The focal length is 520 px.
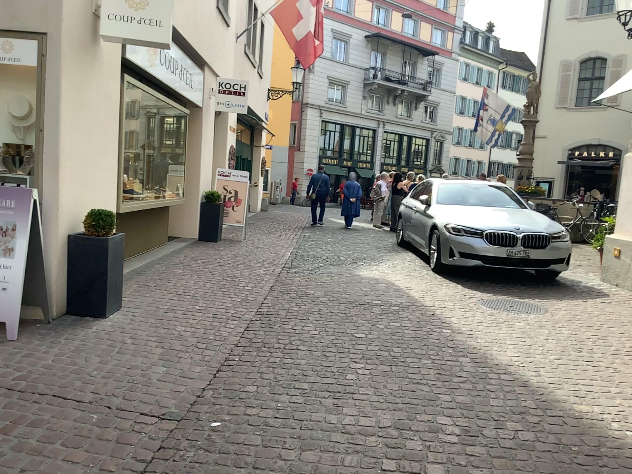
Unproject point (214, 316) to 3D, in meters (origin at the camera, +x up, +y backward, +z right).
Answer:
(-0.72, -4.80, -0.88)

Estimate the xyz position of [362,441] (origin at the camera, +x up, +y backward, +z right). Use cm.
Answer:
(-104, -267, 26)

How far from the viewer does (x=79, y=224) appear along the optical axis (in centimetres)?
451

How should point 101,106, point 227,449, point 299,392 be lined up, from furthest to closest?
point 101,106 → point 299,392 → point 227,449

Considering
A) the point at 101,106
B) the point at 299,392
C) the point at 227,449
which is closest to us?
the point at 227,449

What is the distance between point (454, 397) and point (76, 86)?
372 cm

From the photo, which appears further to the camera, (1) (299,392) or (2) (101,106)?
(2) (101,106)

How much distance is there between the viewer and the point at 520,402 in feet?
10.5

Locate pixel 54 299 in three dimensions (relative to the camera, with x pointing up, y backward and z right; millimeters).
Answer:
(-502, -4289, -2097)

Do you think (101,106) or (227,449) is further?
(101,106)

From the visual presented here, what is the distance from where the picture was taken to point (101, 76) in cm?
462

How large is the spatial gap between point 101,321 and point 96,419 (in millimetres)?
1711

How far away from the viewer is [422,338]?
4.43m

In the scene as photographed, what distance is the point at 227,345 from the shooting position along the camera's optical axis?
4.07 meters

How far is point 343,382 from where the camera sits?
11.3ft

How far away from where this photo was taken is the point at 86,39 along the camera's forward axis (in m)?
4.31

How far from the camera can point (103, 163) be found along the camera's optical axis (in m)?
4.84

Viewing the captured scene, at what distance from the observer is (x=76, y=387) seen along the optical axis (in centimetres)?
311

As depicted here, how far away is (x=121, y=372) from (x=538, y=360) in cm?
298

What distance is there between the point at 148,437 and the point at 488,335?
3.02 metres

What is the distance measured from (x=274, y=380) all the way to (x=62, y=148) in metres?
2.51

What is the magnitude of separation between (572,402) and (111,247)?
3.60 meters
